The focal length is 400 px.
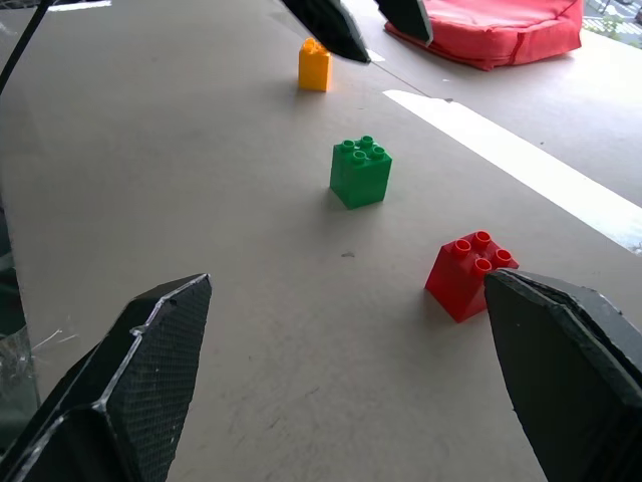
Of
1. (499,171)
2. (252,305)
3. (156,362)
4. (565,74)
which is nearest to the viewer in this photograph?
(156,362)

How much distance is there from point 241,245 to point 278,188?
0.06 metres

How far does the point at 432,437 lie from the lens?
0.582 feet

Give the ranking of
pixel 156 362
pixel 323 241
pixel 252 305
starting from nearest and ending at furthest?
pixel 156 362 → pixel 252 305 → pixel 323 241

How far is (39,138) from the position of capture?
32.9 cm

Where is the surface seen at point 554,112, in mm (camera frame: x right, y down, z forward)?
(245, -131, 401)

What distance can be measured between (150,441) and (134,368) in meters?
0.01

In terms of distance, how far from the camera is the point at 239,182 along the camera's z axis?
30.1cm

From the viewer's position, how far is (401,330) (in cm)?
21.7

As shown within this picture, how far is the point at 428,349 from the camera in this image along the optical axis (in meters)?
0.21

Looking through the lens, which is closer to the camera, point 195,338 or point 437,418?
point 195,338

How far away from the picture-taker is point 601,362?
6.1 centimetres

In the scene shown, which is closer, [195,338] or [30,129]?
[195,338]

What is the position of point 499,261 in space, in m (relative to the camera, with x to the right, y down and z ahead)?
(0.096, 0.011, 0.205)

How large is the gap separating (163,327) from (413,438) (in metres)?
0.15

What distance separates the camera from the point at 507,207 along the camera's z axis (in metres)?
0.29

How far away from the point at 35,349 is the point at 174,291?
0.17 m

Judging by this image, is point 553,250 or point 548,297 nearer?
point 548,297

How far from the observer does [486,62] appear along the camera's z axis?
1.532 feet

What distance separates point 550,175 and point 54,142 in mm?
415

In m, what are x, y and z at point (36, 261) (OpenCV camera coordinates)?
(-0.170, 0.013, 0.237)

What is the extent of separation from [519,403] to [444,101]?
15.21 inches

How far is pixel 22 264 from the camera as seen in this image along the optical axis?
0.772 ft
